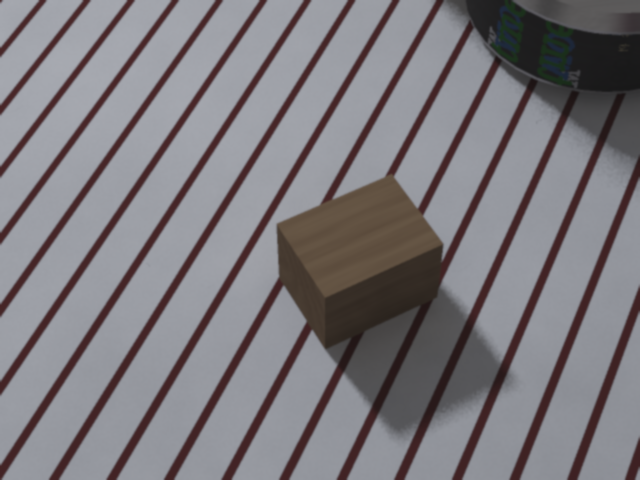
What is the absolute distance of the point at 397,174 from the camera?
40.8 cm

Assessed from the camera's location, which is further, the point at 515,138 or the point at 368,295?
the point at 515,138

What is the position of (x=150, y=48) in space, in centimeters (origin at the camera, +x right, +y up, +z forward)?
(-5.6, 6.3, 44.0)

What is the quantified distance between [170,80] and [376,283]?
116 mm

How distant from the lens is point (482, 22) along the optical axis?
43.2cm

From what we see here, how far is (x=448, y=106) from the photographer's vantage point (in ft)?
1.394

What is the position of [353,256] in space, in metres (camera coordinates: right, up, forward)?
(0.009, -0.004, 0.358)

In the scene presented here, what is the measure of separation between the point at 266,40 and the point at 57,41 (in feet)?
0.226

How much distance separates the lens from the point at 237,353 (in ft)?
1.216

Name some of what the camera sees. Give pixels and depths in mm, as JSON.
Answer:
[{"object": "block", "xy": [359, 260], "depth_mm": 358}]

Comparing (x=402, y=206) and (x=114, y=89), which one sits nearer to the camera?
(x=402, y=206)

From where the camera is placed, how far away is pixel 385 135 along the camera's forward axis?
41.8 centimetres

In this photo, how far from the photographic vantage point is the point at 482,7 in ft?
1.404

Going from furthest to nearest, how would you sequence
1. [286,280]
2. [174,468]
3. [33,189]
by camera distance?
[33,189], [286,280], [174,468]

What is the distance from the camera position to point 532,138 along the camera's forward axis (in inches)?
16.41

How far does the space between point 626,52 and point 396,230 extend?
0.101m

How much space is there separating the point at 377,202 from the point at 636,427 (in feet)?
0.302

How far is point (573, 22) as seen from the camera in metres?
0.402
